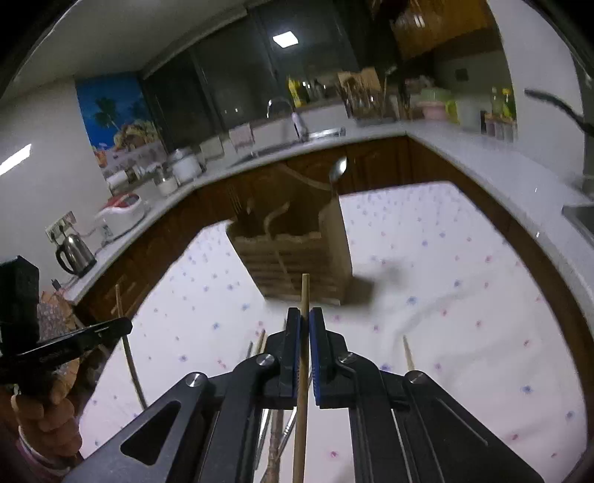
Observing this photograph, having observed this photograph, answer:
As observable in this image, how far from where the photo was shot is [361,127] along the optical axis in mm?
1343

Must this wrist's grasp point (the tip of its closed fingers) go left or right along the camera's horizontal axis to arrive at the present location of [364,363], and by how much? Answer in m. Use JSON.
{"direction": "right", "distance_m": 0.021}

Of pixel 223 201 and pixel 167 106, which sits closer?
pixel 223 201

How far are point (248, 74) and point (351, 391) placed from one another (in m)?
2.205

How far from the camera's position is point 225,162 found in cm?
178.5

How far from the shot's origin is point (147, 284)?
3.331 ft

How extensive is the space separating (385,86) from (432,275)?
146.0 cm

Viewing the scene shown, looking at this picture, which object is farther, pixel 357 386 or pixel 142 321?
pixel 142 321

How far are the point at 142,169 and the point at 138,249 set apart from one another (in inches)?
40.10

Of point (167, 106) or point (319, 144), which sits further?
point (167, 106)

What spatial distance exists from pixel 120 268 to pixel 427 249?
47.91 inches

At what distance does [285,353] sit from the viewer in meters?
0.082

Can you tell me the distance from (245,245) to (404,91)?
153.0cm

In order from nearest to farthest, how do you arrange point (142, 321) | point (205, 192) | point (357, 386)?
point (357, 386) → point (142, 321) → point (205, 192)

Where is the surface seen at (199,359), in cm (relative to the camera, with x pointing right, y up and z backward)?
(-15.3, -15.7, -29.4)

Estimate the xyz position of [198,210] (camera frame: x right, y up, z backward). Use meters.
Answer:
(-0.733, 0.319, -1.488)

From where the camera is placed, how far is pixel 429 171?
0.813m

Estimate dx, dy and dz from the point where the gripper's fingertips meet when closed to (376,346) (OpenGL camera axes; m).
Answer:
(0.086, -0.069, -0.112)

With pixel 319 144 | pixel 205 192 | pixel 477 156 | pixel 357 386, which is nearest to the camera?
pixel 357 386

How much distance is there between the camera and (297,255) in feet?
0.919

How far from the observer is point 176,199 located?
128.1 centimetres

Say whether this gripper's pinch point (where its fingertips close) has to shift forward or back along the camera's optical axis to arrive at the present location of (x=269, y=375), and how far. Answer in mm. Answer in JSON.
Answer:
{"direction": "back", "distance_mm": 56}

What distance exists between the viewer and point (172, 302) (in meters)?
0.433

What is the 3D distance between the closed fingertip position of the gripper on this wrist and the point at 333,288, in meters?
0.174

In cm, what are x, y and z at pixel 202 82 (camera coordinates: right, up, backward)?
(-94.3, 163.9, -155.1)

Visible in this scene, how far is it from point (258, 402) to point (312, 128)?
1.802 m

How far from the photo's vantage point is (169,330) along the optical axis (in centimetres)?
36.4
